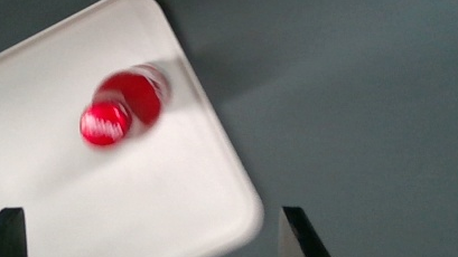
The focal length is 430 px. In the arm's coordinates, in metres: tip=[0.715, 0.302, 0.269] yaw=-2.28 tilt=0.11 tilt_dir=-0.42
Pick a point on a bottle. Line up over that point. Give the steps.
Bottle: pixel (120, 111)
Where the gripper would land: (175, 116)
Offset right in the picture ~ -0.032 m
Offset up in the picture ~ 0.022 m
Picture right, in the arm's axes = (cos(yaw), sin(yaw)) = (cos(-2.28), sin(-2.28)) = (-0.651, -0.759)
Picture up, in the arm's axes = (-sin(yaw), cos(yaw)) = (0.759, -0.651)
Move = offset right * picture right + offset up * picture up = -0.032 * (-0.651, -0.759) + 0.022 * (0.759, -0.651) = (0.038, 0.010) m
New position = tip + move = (0.715, 0.302) + (0.038, 0.010) = (0.753, 0.312) m
Length of the move = sqrt(0.038**2 + 0.010**2) = 0.039 m
Lined up before moving (within 0.02 m)? 0.039 >= 0.02, so no
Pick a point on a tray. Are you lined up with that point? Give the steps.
Tray: pixel (37, 180)
Where the gripper would land: (175, 116)
Offset right in the picture ~ -0.137 m
Offset up in the picture ~ -0.062 m
Picture right, in the arm's axes = (cos(yaw), sin(yaw)) = (cos(-2.28), sin(-2.28)) = (-0.651, -0.759)
Picture up, in the arm's axes = (-sin(yaw), cos(yaw)) = (0.759, -0.651)
Move = offset right * picture right + offset up * picture up = -0.137 * (-0.651, -0.759) + (-0.062) * (0.759, -0.651) = (0.042, 0.144) m
New position = tip + move = (0.715, 0.302) + (0.042, 0.144) = (0.757, 0.446) m
Length of the move = sqrt(0.042**2 + 0.144**2) = 0.150 m
Lined up (within 0.02 m)? 0.150 >= 0.02, so no
